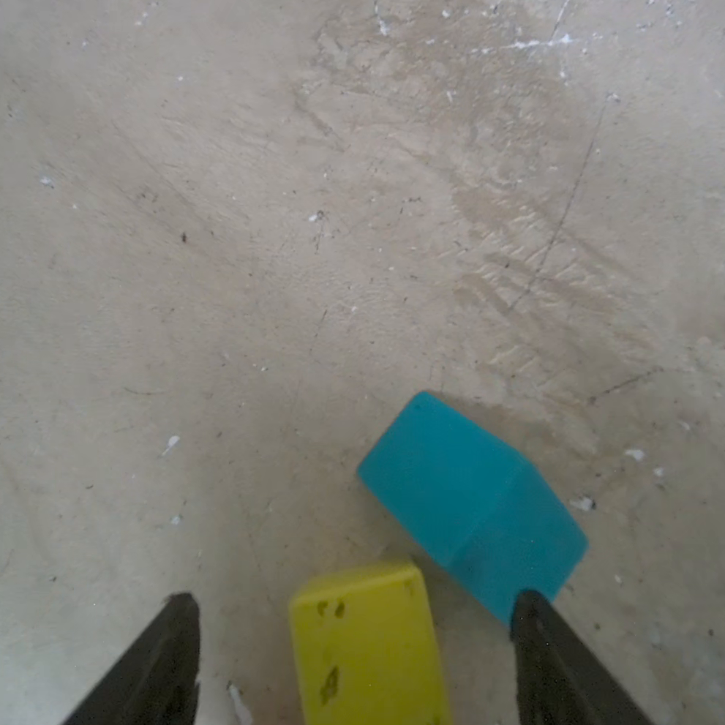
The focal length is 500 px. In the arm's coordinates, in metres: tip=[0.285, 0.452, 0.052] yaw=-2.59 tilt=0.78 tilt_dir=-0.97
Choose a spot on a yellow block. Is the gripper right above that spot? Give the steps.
Yellow block: at (362, 620)
Where the gripper would land: (349, 614)
Error right in the picture ≈ 0.003 m
Error up in the picture ≈ -0.001 m
Picture right, in the arm's axes = (cos(yaw), sin(yaw)) = (cos(-2.59), sin(-2.59)) = (-0.852, -0.524)
Picture up, in the arm's axes = (-sin(yaw), cos(yaw)) = (0.524, -0.852)
Move = error right * picture right + error up * picture up = 0.003 * (-0.852, -0.524) + (-0.001) * (0.524, -0.852) = (-0.003, -0.001) m
New position = tip + move = (0.285, 0.452) + (-0.003, -0.001) = (0.282, 0.451) m
Length of the move = sqrt((-0.003)^2 + (-0.001)^2) = 0.003 m
Lined up (within 0.02 m)? 0.003 < 0.02, so yes
